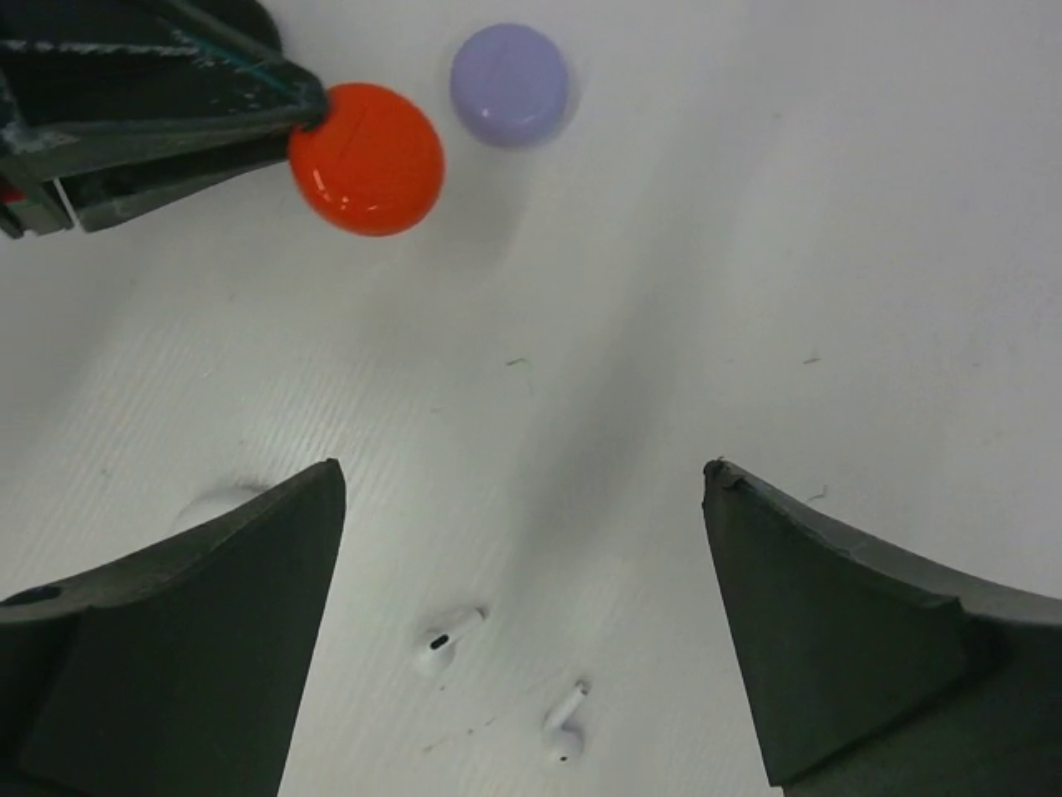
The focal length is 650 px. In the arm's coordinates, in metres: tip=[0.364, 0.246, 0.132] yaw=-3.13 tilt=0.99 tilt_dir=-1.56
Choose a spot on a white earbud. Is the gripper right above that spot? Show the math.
White earbud: at (437, 648)
Spot straight below the gripper: (522, 471)
Offset right in the image ≈ -0.034 m
Offset up in the image ≈ -0.069 m
Image right, in the arm's axes = (cos(yaw), sin(yaw)) = (cos(-3.13), sin(-3.13)) = (-1.000, -0.012)
Image up, in the arm's axes = (-sin(yaw), cos(yaw)) = (0.012, -1.000)
Move = offset right × image right + offset up × image up = -0.034 × (-1.000, -0.012) + (-0.069) × (0.012, -1.000) = (0.033, 0.069) m
Goal = tip + move = (0.364, 0.246) + (0.033, 0.069) = (0.397, 0.315) m
Distance to move = √(0.033² + 0.069²) = 0.076 m
Lined up (within 0.02 m)? 0.076 ≥ 0.02, so no
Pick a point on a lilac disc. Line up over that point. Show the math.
Lilac disc: at (510, 73)
Spot straight below the gripper: (522, 471)
Offset right in the image ≈ -0.005 m
Offset up in the image ≈ 0.159 m
Image right, in the arm's axes = (cos(yaw), sin(yaw)) = (cos(-3.13), sin(-3.13)) = (-1.000, -0.012)
Image up, in the arm's axes = (-sin(yaw), cos(yaw)) = (0.012, -1.000)
Move = offset right × image right + offset up × image up = -0.005 × (-1.000, -0.012) + 0.159 × (0.012, -1.000) = (0.007, -0.159) m
Goal = tip + move = (0.364, 0.246) + (0.007, -0.159) = (0.371, 0.087) m
Distance to move = √(0.007² + (-0.159)²) = 0.159 m
Lined up already (within 0.02 m)? 0.159 ≥ 0.02, so no
